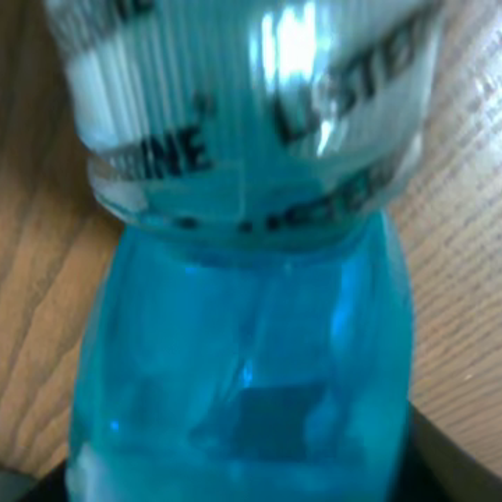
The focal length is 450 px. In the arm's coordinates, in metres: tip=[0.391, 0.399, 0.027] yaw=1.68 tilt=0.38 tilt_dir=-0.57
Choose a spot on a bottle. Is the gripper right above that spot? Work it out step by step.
Bottle: at (250, 99)
Where the gripper would land: (280, 298)
Error right in the image ≈ -0.003 m
Error up in the image ≈ 0.063 m
Image right, in the arm's axes = (cos(yaw), sin(yaw)) = (cos(1.68), sin(1.68)) = (-0.109, 0.994)
Image up, in the arm's axes = (-sin(yaw), cos(yaw)) = (-0.994, -0.109)
Move = error right × image right + error up × image up = -0.003 × (-0.109, 0.994) + 0.063 × (-0.994, -0.109) = (-0.062, -0.010) m
Goal = tip + move = (0.391, 0.399) + (-0.062, -0.010) = (0.329, 0.389) m
Length of the move = √((-0.062)² + (-0.010)²) = 0.063 m
Lined up (within 0.02 m)? 0.063 ≥ 0.02, so no
